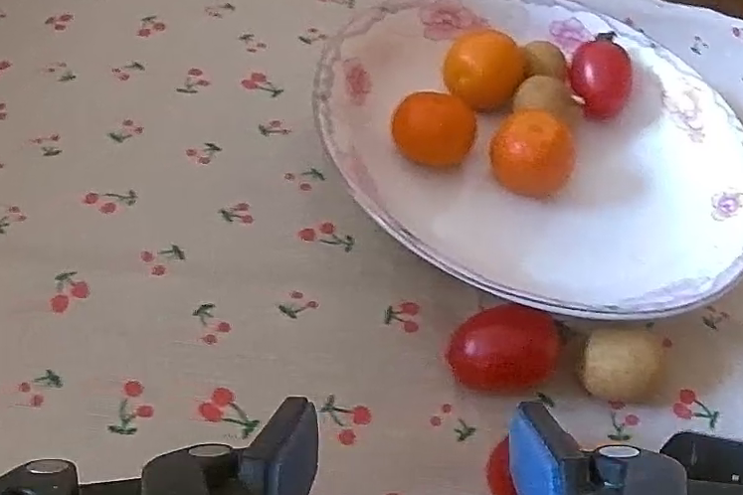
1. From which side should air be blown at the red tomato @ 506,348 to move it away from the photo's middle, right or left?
left
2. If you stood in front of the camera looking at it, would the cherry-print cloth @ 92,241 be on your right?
yes
